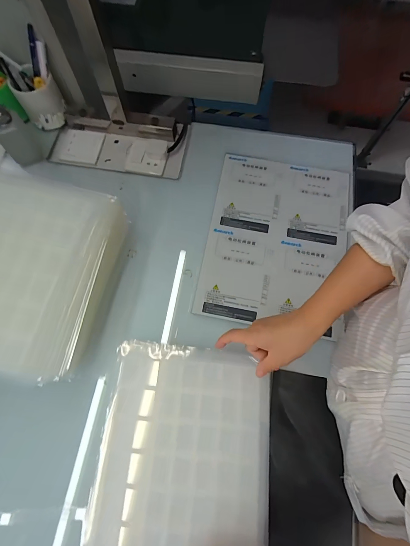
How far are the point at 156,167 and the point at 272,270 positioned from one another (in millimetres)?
347

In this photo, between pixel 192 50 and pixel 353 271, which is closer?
pixel 353 271

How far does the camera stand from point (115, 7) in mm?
848

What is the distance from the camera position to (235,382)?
41.3 cm

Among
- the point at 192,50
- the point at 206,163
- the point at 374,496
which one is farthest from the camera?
the point at 192,50

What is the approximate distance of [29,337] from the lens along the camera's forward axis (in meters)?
0.36

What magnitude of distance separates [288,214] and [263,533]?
51.3cm

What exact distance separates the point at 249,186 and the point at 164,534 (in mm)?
597

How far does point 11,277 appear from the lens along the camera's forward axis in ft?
1.21

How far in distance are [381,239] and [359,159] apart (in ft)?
2.60

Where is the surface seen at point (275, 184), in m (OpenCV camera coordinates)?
(0.150, -0.189, 0.584)

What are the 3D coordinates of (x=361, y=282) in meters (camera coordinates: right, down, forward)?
(0.199, 0.013, 0.345)

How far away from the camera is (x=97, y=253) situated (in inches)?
17.04

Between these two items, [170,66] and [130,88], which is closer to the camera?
[170,66]

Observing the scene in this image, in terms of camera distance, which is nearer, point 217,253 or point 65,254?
point 65,254

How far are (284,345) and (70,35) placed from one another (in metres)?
0.66

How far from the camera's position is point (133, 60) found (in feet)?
2.31

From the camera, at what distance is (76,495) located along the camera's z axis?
0.39m

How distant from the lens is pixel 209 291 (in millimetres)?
504

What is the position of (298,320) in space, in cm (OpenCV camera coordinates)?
(12.8, 6.4, 36.9)

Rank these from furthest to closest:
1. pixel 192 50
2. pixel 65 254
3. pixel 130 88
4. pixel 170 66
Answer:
pixel 192 50 → pixel 130 88 → pixel 170 66 → pixel 65 254

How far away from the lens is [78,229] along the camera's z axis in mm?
416

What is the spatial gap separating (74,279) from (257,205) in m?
0.38
